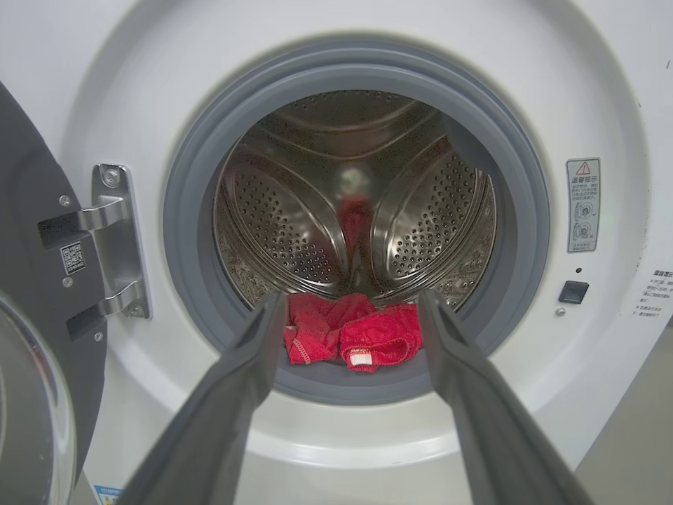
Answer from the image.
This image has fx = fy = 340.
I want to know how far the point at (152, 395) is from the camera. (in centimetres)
The estimated depth of the point at (152, 395) from the camera is 35.3 centimeters.
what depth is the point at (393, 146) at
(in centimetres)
The distance between the lens and the point at (393, 146) is 58.8 centimeters.
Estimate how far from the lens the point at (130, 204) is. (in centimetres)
The distance between the lens and the point at (130, 204) is 28.9 centimeters.
